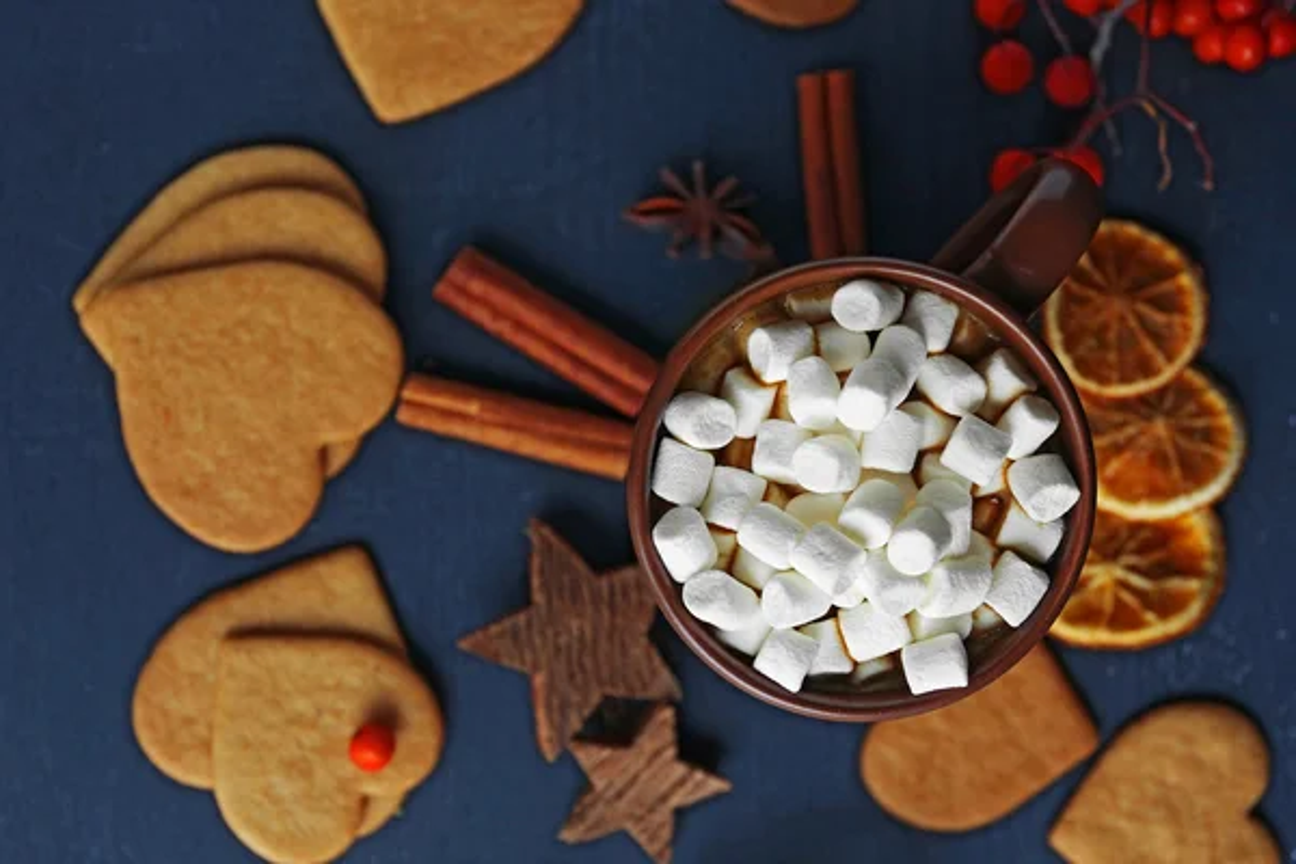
Say which is more distant from the camera: the golden brown cookie at [243, 389] or the pile of marshmallows. Reply in plain English.

It would be the golden brown cookie.

How far off is the cinnamon stick at [517, 426] from whoever took this picture? Reply in plain English.

Around 51.2 centimeters.

From the camera's point of view, is the brown mug at [999, 312] or the spot at pixel [158, 221] farther away? Reply in plain English.

The spot at pixel [158, 221] sits farther back.

What's the distance to the dried orange slice at [1126, 312] from the camera position? Reply in plain English.

Estimated at 50.6 centimeters.

How much distance separates the camera from the chocolate star at [577, 640]? Reply in plain English.

Looks like 51.4 centimeters.

What distance is the spot at pixel [651, 454] from the camera at? Reply in plain English.

That's 45.5 centimeters.

